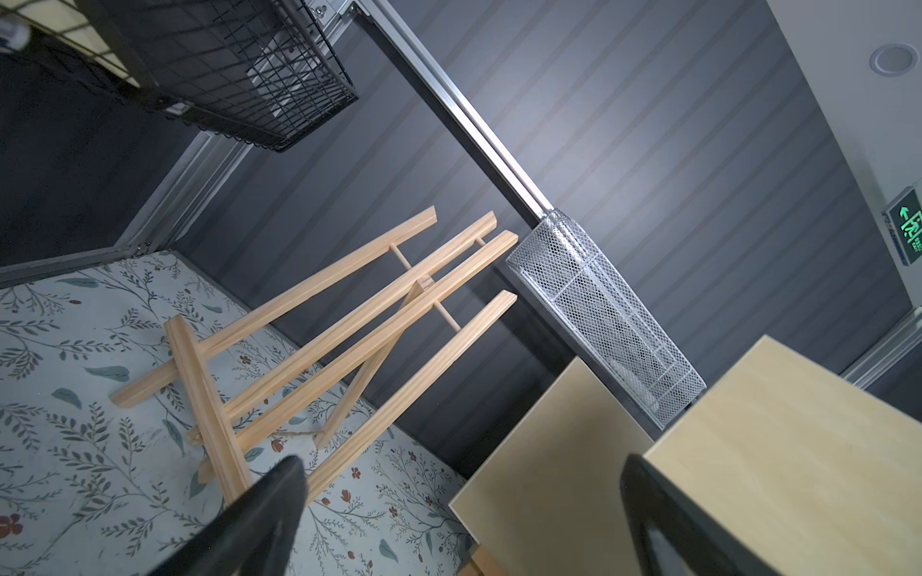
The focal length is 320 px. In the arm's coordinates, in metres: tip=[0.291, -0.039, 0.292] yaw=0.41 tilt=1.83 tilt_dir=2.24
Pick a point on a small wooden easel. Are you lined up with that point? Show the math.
Small wooden easel: pixel (320, 348)
Where the gripper would land if lowered straight down: below the image
Gap right in the image ≈ -0.079 m
Gap up in the image ≈ 0.209 m
Image right, in the arm's axes = (cos(yaw), sin(yaw)) = (cos(0.41), sin(0.41)) = (0.917, 0.399)
Image up, in the arm's axes = (-sin(yaw), cos(yaw)) = (-0.399, 0.917)
Move = gap right × image right + gap up × image up = -0.079 × (0.917, 0.399) + 0.209 × (-0.399, 0.917) = (-0.156, 0.160) m
Goal = tip + move = (0.291, -0.039) + (-0.156, 0.160) = (0.135, 0.121) m
Distance to move = √((-0.156)² + 0.160²) = 0.223 m
Lined up (within 0.02 m)? 0.223 ≥ 0.02, so no
